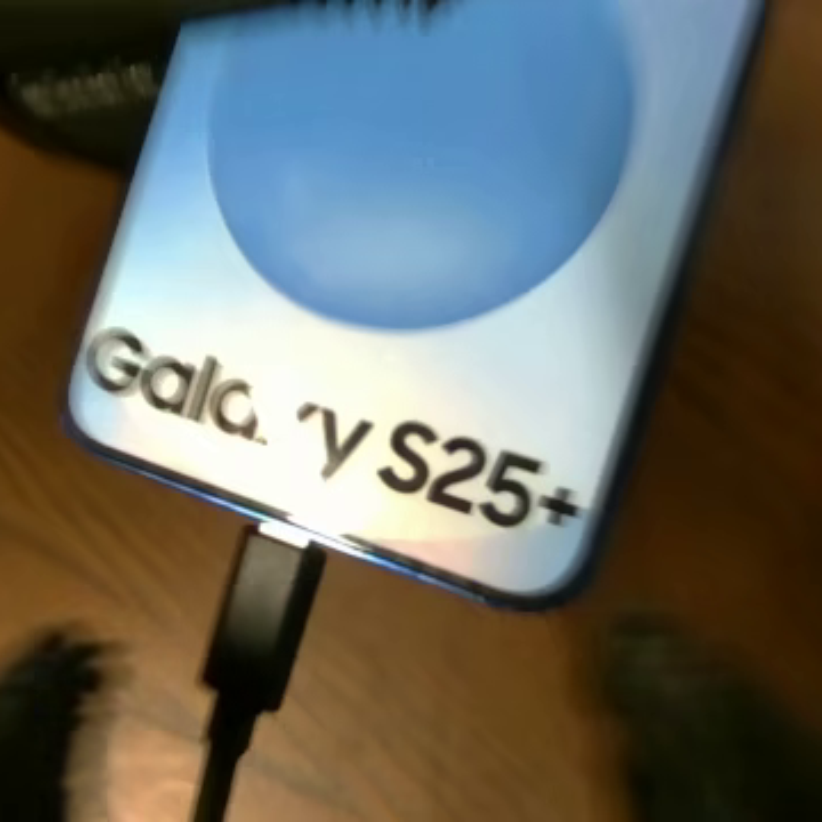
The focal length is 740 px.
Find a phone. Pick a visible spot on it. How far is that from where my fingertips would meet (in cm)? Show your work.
Where the fingertips would meet: pixel (318, 679), depth: about 9.5 cm
Phone: pixel (384, 300), depth: about 8.9 cm
Ahead = object depth - fingertip depth = 8.9 - 9.5 = -0.6 cm
Right of the fingertips: about 0.8 cm
Down from the fingertips: about -4.8 cm
Distance = sqrt(ahead^2 + right^2 + down^2) = sqrt((-0.6)^2 + 0.8^2 + (-4.8)^2) = 4.9 cm
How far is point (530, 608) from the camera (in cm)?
8.4
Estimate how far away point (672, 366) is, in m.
0.294
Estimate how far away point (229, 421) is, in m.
0.092
